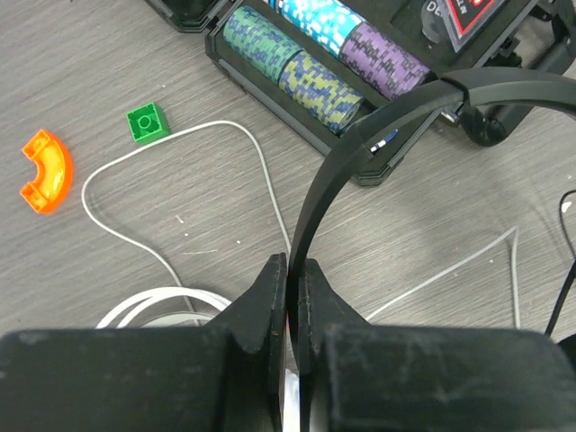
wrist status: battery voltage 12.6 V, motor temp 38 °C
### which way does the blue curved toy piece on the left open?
It's orange, and it opens to the left.

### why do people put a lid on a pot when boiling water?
It keeps the heat in so the water boils faster.

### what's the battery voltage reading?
The battery voltage is 12.6 V.

### Work out which of the headband near x=501, y=88 and the surface at x=229, y=161 is closer to the camera.
the headband near x=501, y=88

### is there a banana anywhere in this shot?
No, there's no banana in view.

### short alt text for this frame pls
Gripper with black curved band above scattered items

